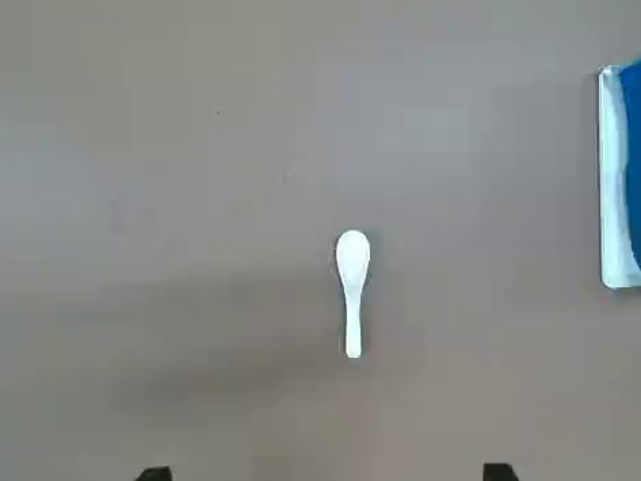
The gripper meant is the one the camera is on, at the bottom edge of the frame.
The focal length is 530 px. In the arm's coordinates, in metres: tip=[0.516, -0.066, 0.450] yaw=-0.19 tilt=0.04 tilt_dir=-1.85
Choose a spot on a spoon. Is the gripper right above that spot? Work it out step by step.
Spoon: at (353, 293)
Spot straight below the gripper: (357, 272)
Error right in the picture ≈ -0.006 m
Error up in the picture ≈ -0.023 m
Picture right, in the arm's axes = (cos(yaw), sin(yaw)) = (cos(-0.19), sin(-0.19)) = (0.982, -0.189)
Picture up, in the arm's axes = (-sin(yaw), cos(yaw)) = (0.189, 0.982)
Move = error right × picture right + error up × picture up = -0.006 × (0.982, -0.189) + (-0.023) × (0.189, 0.982) = (-0.010, -0.021) m
Target = tip + move = (0.516, -0.066) + (-0.010, -0.021) = (0.506, -0.087) m
Length of the move = √((-0.010)² + (-0.021)²) = 0.023 m
Lined up (within 0.02 m)? 0.023 ≥ 0.02, so no
